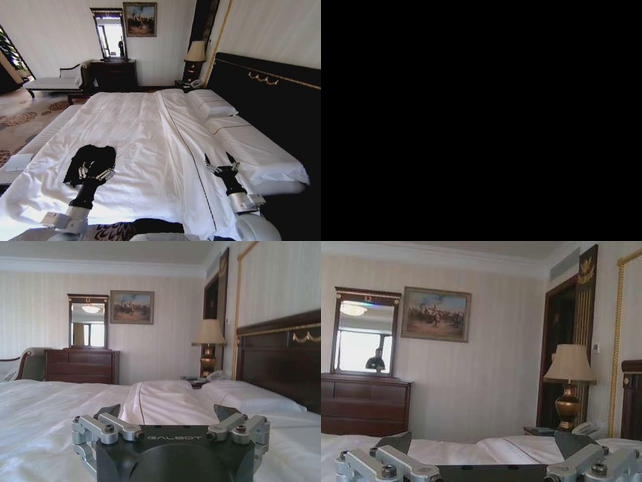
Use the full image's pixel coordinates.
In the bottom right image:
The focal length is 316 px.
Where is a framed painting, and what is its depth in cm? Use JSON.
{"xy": [435, 315], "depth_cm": 374.4}
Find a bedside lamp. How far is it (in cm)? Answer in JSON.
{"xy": [568, 381], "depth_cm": 257.3}
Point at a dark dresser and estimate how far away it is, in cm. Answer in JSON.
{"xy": [350, 406], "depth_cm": 314.3}
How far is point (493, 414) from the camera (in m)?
3.84
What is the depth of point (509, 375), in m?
3.88
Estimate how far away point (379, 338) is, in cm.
362.4
